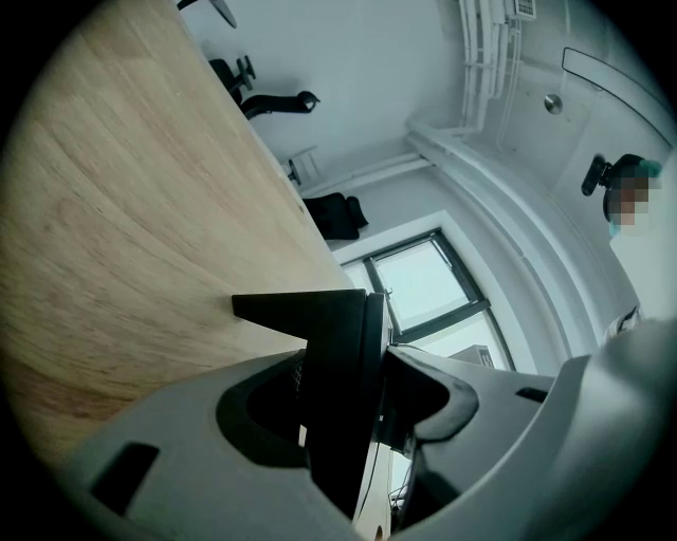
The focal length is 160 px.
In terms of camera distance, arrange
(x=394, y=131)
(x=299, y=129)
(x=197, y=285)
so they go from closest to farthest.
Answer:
(x=197, y=285)
(x=299, y=129)
(x=394, y=131)

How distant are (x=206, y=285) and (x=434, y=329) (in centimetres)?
148.0

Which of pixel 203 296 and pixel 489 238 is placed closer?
pixel 203 296

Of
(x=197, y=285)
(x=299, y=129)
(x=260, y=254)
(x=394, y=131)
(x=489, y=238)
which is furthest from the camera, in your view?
(x=394, y=131)

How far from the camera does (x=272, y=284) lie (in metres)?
0.16

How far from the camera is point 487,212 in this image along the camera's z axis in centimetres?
108.6

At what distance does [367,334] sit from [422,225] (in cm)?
171.8

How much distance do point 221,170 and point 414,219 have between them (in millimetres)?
1584

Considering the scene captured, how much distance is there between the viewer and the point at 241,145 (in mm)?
178

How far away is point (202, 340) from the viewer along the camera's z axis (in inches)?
2.73

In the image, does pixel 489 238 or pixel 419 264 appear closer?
pixel 489 238

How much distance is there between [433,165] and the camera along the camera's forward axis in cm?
152.0

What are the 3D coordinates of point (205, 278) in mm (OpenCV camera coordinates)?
(-90, 5, 86)

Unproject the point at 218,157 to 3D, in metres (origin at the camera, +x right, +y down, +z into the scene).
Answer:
(-0.133, -0.121, 0.124)

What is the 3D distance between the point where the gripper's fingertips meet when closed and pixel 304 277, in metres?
0.17

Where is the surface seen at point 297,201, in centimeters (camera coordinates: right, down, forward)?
(-11.8, -18.1, 38.9)

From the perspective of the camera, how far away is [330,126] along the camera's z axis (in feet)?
4.53

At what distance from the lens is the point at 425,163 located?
1.50 meters

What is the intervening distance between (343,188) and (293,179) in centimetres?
67.7

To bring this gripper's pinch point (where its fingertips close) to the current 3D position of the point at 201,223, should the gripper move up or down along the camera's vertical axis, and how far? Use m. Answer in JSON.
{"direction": "up", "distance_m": 0.088}

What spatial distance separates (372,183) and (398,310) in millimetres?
1517

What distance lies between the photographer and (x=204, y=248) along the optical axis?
0.09 meters

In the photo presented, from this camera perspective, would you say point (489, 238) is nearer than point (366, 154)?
Yes

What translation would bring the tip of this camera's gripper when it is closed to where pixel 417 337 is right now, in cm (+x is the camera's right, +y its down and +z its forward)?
(60.9, 50.7, 110.2)

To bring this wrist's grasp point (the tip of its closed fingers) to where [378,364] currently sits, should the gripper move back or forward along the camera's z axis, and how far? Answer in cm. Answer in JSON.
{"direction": "back", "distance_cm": 3.9}

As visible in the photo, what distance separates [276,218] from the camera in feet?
0.76

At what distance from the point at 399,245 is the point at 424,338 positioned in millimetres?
963
